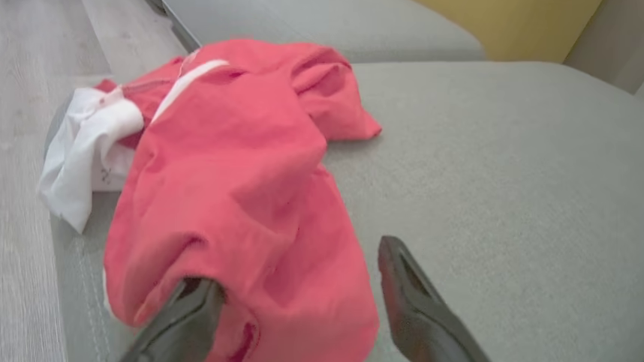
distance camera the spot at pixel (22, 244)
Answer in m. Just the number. 0.641
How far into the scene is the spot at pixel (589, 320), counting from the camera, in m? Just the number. 0.290
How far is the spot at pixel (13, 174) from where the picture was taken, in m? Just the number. 0.766
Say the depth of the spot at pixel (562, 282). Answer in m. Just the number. 0.311
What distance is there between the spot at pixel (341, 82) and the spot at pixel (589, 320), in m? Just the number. 0.283
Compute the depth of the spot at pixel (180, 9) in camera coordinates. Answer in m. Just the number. 1.311
